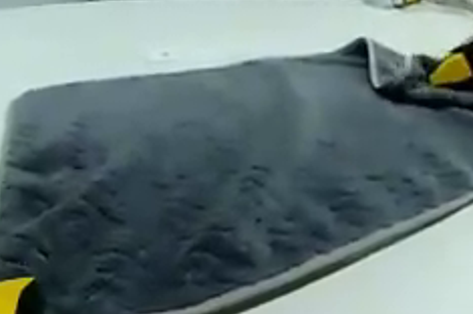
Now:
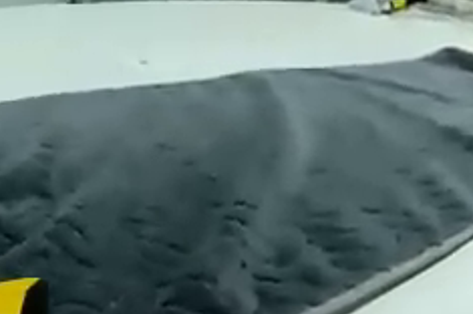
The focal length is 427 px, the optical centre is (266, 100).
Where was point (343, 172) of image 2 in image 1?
[350, 145]
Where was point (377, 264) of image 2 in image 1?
[378, 222]
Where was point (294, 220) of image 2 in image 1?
[304, 184]
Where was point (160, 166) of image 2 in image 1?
[182, 140]
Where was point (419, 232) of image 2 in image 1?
[418, 196]
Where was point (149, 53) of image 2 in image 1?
[169, 45]
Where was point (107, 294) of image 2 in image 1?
[137, 244]
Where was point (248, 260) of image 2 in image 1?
[263, 216]
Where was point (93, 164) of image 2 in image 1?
[121, 139]
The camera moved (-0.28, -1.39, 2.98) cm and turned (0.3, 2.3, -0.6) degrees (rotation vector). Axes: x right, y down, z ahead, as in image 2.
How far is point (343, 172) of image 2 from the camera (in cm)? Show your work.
Same point in image 1: (350, 145)
Lens distortion: small
Without the rotation = (350, 145) rotated by (-0.3, -2.3, 0.6) degrees = (332, 148)
Disparity in y = 148 - 172 = -24 px
Pixels from centre = 148 - 100 = 48 px
Depth = (focal length * move down - pixels from centre * move ahead) / disparity = (427 * (-1.39) - 48 * 2.98) / (-24) = (-593.53 - 143.04) / (-24) = -736.57 / (-24) = 30.7 cm
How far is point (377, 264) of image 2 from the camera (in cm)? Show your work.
Same point in image 1: (378, 222)
Lens distortion: too large to triangulate
Estimated depth ≈ 20.8 cm
